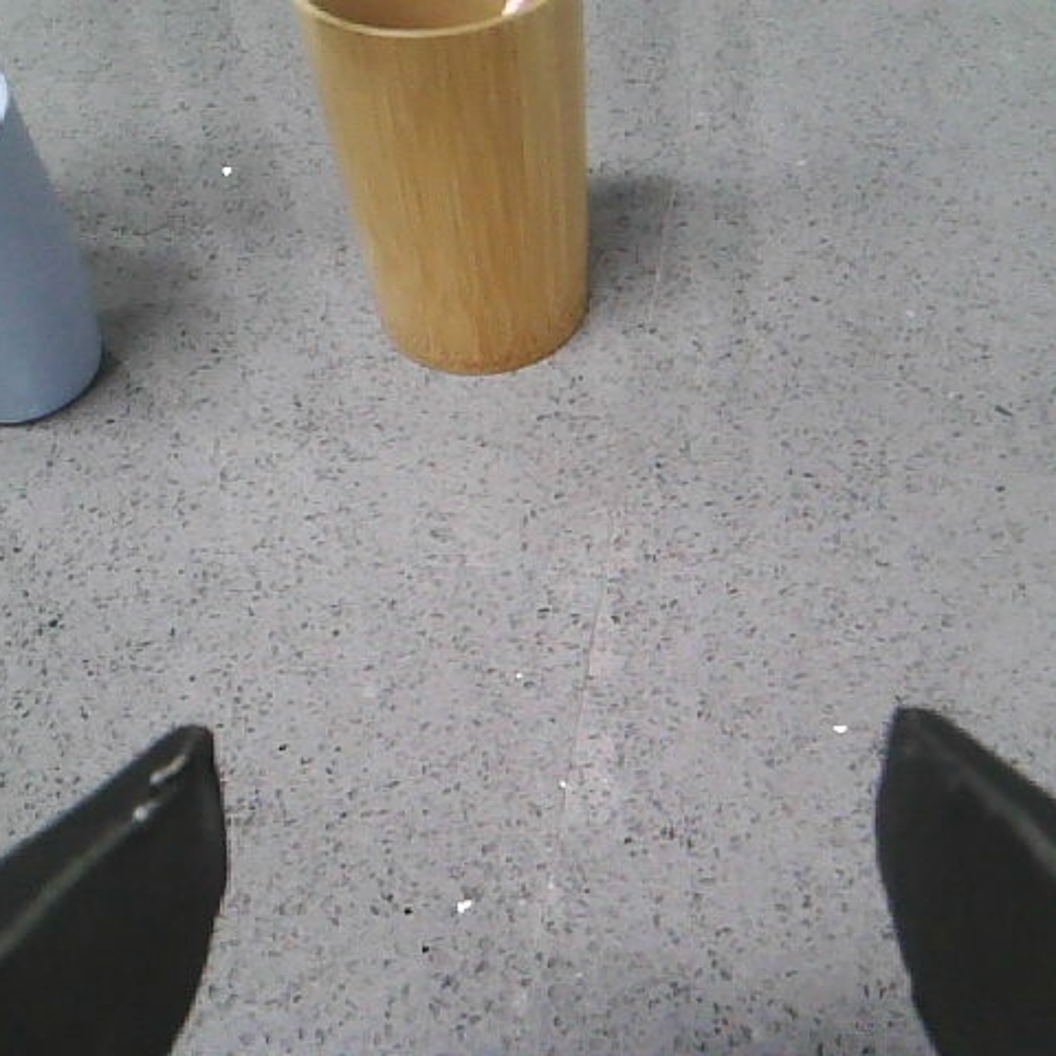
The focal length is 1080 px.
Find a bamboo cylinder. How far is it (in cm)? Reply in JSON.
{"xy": [454, 97], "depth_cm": 29.6}
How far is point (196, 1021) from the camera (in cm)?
26.4
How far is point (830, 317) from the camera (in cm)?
39.7
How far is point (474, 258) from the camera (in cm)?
34.4
